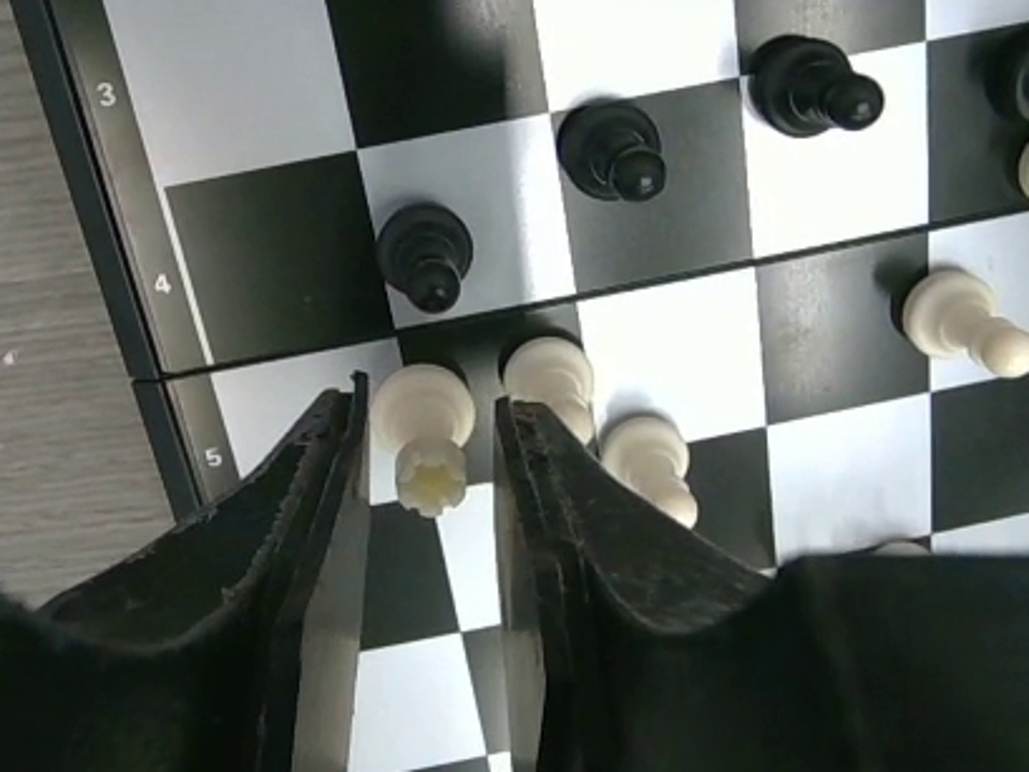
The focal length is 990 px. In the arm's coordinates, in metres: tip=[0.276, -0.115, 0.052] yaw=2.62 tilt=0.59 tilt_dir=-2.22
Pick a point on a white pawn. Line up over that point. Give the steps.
White pawn: pixel (423, 416)
Going straight down, the gripper lands at: (429, 388)
Error right in the image ≈ -0.001 m
Error up in the image ≈ -0.004 m
Image right, in the arm's axes = (cos(yaw), sin(yaw)) = (cos(2.62), sin(2.62)) = (-0.867, 0.498)
Image up, in the arm's axes = (-sin(yaw), cos(yaw)) = (-0.498, -0.867)
Move = error right · image right + error up · image up = -0.001 · (-0.867, 0.498) + (-0.004) · (-0.498, -0.867) = (0.003, 0.003) m
Target = tip + move = (0.276, -0.115) + (0.003, 0.003) = (0.279, -0.112) m
Distance to move = √(0.003² + 0.003²) = 0.004 m
Already lined up (within 0.02 m)? 0.004 < 0.02, so yes
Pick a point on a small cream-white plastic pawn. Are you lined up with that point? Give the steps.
Small cream-white plastic pawn: pixel (547, 368)
Going straight down, the gripper lands at: (429, 388)
Error right in the image ≈ 0.020 m
Error up in the image ≈ 0.001 m
Image right, in the arm's axes = (cos(yaw), sin(yaw)) = (cos(2.62), sin(2.62)) = (-0.867, 0.498)
Image up, in the arm's axes = (-sin(yaw), cos(yaw)) = (-0.498, -0.867)
Move = error right · image right + error up · image up = 0.020 · (-0.867, 0.498) + 0.001 · (-0.498, -0.867) = (-0.018, 0.009) m
Target = tip + move = (0.276, -0.115) + (-0.018, 0.009) = (0.258, -0.106) m
Distance to move = √((-0.018)² + 0.009²) = 0.02012 m
Lined up (within 0.02 m)? 0.02012 ≥ 0.02, so no
